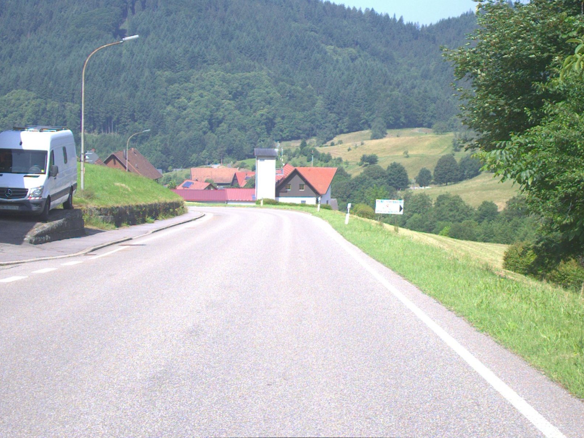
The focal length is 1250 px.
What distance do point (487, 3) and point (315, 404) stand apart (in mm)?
17554

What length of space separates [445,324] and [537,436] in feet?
21.6

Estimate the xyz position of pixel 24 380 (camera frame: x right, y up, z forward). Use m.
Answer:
(-2.14, -1.28, 10.01)

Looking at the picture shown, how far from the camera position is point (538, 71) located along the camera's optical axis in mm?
23409

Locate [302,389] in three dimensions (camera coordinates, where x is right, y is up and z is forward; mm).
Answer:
(77, -1291, 9517)

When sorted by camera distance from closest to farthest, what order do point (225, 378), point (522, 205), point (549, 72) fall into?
point (225, 378)
point (522, 205)
point (549, 72)

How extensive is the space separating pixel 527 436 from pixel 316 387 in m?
2.22

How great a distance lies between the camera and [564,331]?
13.0m

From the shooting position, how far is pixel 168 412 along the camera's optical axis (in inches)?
343

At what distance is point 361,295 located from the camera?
18.3 m

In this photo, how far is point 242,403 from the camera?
8.95 m

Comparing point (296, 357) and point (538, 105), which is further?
point (538, 105)

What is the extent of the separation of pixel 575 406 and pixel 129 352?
447 cm

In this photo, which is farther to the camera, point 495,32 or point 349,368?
point 495,32

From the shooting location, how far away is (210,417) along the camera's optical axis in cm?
842

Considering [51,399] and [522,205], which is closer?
[51,399]

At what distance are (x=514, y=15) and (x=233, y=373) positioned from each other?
53.7 ft

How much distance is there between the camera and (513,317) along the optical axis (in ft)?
47.6

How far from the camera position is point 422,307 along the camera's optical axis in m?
16.5

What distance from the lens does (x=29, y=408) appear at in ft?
28.5

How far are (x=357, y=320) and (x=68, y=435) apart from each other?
24.0 feet

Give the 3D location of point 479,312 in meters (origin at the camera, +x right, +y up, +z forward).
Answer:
(2.32, -1.15, 15.46)

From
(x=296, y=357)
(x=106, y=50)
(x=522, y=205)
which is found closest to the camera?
(x=296, y=357)
